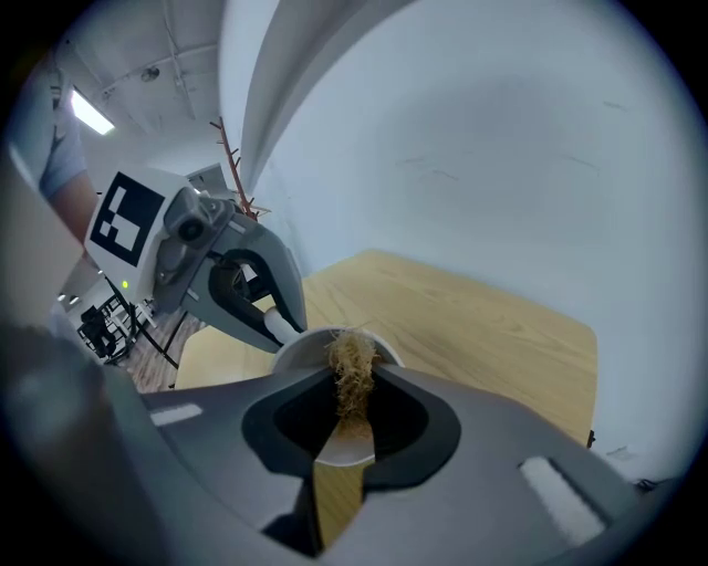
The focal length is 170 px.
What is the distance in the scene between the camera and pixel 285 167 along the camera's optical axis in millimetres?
779

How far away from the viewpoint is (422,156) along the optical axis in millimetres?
272

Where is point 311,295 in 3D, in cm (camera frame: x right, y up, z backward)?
(-10.4, -3.8, -38.3)

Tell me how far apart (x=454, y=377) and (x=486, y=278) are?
221mm

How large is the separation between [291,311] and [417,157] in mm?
358

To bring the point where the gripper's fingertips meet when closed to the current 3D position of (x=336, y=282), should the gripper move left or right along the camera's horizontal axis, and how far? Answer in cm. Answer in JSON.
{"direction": "left", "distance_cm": 4.0}

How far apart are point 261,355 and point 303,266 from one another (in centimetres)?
129.5

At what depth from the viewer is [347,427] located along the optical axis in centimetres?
8.1

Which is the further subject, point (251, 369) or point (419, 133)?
point (419, 133)

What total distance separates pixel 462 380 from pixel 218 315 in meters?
0.263

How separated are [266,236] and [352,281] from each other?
0.289 m

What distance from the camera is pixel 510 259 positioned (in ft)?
0.761

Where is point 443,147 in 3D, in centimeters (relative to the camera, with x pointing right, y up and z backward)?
(15.6, 23.7, -23.3)

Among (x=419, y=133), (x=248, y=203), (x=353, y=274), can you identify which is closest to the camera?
(x=419, y=133)

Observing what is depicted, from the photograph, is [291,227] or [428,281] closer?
[428,281]

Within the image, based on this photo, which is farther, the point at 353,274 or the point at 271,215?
the point at 271,215

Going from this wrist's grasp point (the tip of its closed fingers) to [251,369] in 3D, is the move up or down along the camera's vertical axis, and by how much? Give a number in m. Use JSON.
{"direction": "down", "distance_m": 0.088}

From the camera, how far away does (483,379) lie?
0.155 meters

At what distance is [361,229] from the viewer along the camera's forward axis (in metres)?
0.549

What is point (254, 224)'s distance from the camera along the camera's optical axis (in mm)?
117

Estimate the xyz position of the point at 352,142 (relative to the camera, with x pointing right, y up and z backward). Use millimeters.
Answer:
(-9, 375, -379)

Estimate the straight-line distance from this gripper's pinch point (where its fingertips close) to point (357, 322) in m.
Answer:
0.180

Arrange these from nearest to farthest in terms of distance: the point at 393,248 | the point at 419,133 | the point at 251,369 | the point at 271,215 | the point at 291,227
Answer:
the point at 251,369 < the point at 419,133 < the point at 393,248 < the point at 291,227 < the point at 271,215

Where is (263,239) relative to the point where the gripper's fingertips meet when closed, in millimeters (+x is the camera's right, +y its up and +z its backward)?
(-65, 85, -13)

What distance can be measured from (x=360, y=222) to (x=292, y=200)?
628mm

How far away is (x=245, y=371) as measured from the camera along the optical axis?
214 mm

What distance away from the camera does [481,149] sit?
18.6 cm
